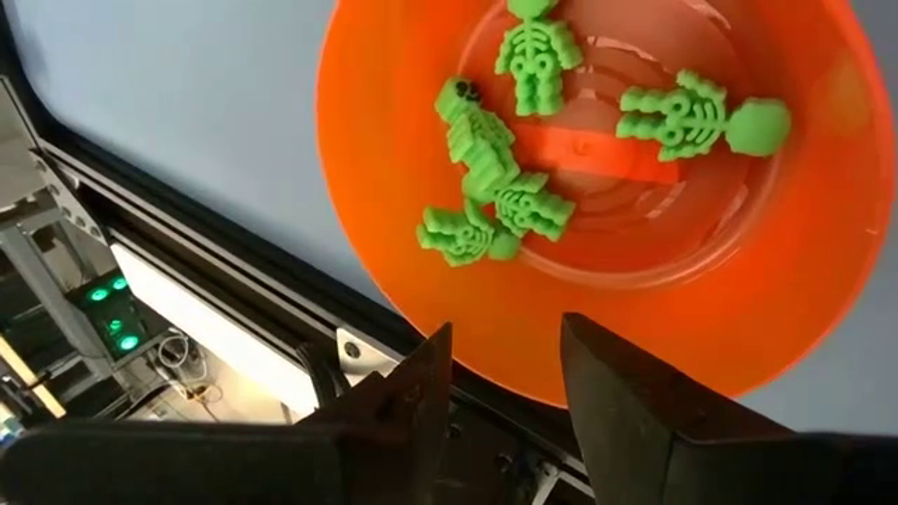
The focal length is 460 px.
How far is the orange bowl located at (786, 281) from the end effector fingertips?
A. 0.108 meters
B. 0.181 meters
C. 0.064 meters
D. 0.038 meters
C
